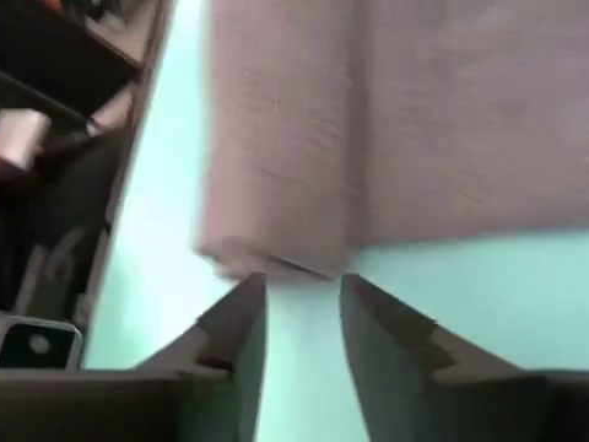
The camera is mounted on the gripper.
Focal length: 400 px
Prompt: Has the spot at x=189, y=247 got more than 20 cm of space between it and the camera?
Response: Yes.

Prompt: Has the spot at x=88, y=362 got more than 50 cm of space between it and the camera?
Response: No.

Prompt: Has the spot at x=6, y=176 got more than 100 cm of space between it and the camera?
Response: No.

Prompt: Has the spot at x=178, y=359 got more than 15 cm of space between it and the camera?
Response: No.

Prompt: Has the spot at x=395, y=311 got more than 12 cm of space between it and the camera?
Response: No.

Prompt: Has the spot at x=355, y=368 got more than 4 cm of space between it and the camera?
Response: Yes.

